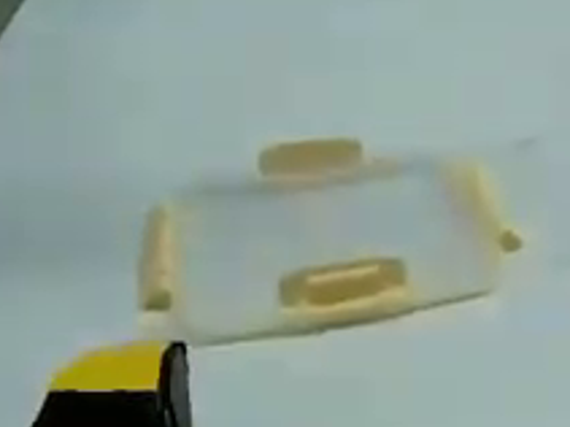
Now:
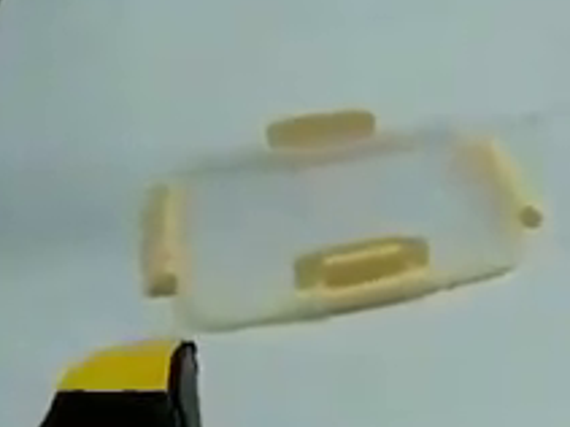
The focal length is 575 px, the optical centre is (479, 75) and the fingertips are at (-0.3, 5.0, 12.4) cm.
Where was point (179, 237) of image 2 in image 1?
[174, 256]
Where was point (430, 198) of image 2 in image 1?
[414, 222]
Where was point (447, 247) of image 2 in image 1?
[425, 269]
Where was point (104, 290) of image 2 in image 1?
[99, 303]
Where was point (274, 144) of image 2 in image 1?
[264, 171]
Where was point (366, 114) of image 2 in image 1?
[353, 142]
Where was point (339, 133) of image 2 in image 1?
[327, 160]
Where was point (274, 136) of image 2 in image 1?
[265, 163]
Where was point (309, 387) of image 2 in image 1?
[294, 398]
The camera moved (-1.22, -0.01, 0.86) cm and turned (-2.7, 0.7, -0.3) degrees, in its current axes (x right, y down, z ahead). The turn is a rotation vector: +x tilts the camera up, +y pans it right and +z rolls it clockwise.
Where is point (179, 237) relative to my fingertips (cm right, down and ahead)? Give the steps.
In image 1: (174, 256)
Lens distortion: too large to triangulate
Estimated depth ~ 25.9 cm
Right of the camera ~ -15.5 cm
Down from the camera ~ 8.3 cm
Offset = (right, down, depth) - fingertips = (-15.5, 8.3, 25.9) - (-0.3, 5.0, 12.4) = (-15.2, 3.3, 13.5) cm
Would closing now pinch that exact spot? no
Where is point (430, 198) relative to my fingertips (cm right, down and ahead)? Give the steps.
In image 1: (414, 222)
Lens distortion: too large to triangulate
Estimated depth ~ 30.8 cm
Right of the camera = (x - centre x) * depth / focal length = (430 - 479) * 30.8 / 575 = -2.6 cm
Down from the camera = (y - centre y) * depth / focal length = (198 - 75) * 30.8 / 575 = 6.6 cm
Offset = (right, down, depth) - fingertips = (-2.6, 6.6, 30.8) - (-0.3, 5.0, 12.4) = (-2.3, 1.6, 18.4) cm
Would closing now pinch that exact spot? no
